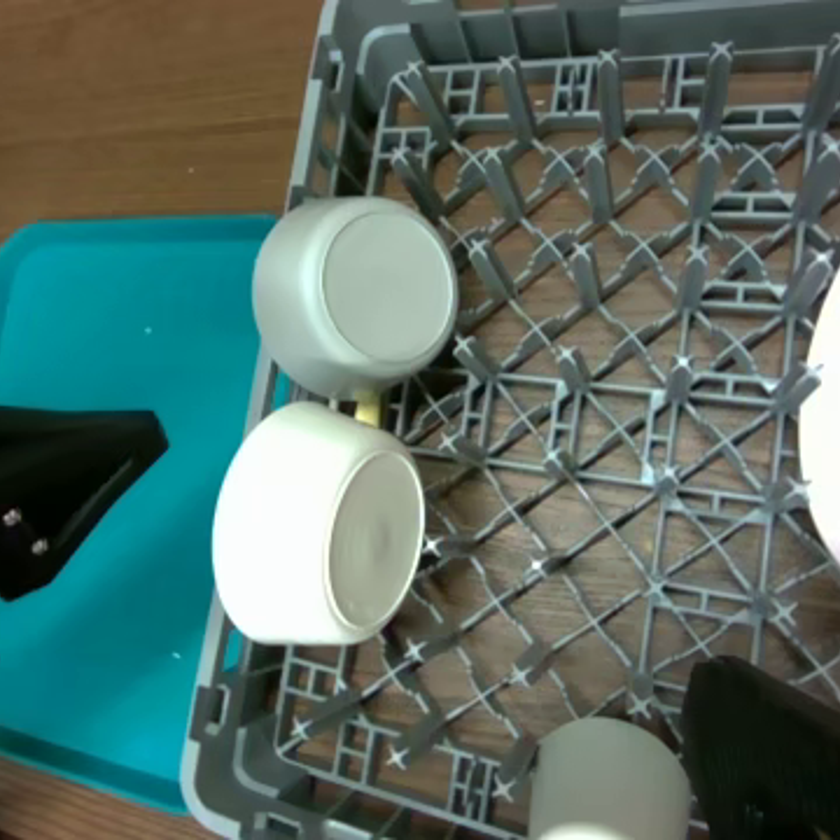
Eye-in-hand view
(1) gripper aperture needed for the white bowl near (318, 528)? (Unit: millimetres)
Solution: 101
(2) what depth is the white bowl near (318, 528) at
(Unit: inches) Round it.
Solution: 13
